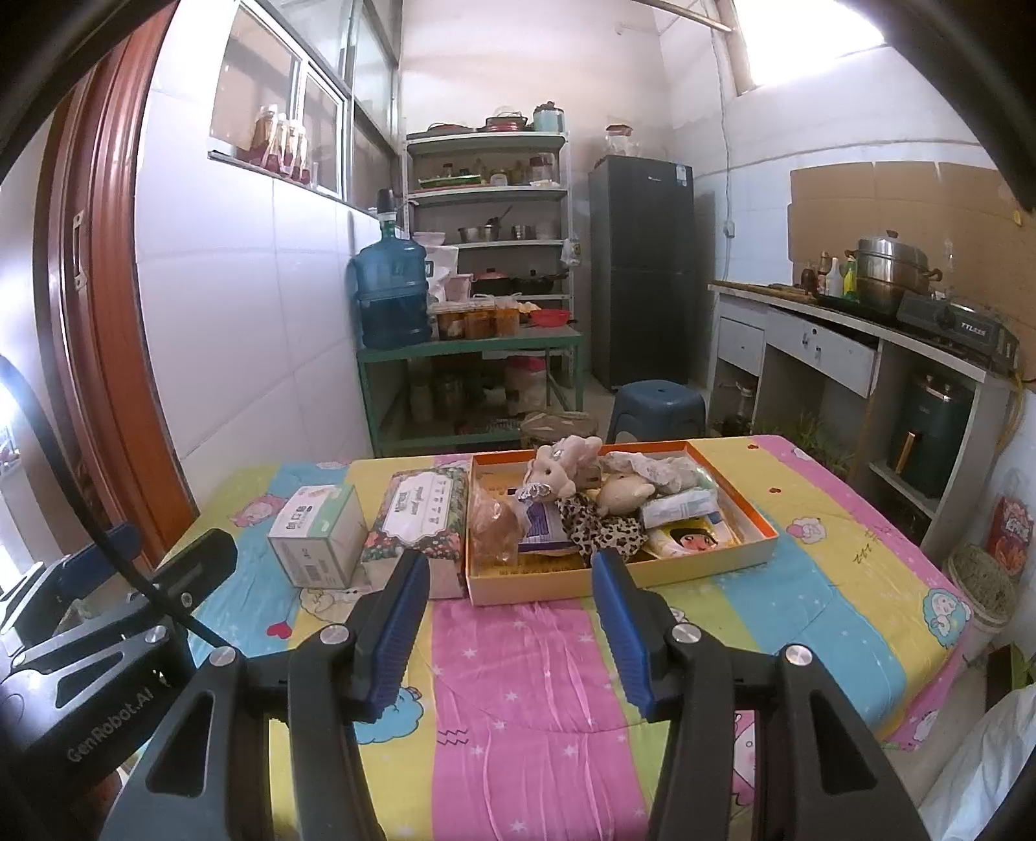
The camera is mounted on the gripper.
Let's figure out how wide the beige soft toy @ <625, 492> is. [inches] About 1.5 inches, judging by the image.
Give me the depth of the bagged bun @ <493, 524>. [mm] It's about 355 millimetres away.
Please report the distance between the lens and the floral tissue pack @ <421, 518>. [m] 0.341 metres, roughly.
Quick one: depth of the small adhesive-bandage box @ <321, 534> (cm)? Estimated at 31.2 centimetres.
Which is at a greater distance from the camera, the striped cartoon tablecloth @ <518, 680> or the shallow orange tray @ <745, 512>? The shallow orange tray is further away.
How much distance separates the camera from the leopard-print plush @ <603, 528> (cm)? Depth: 34.5 centimetres.
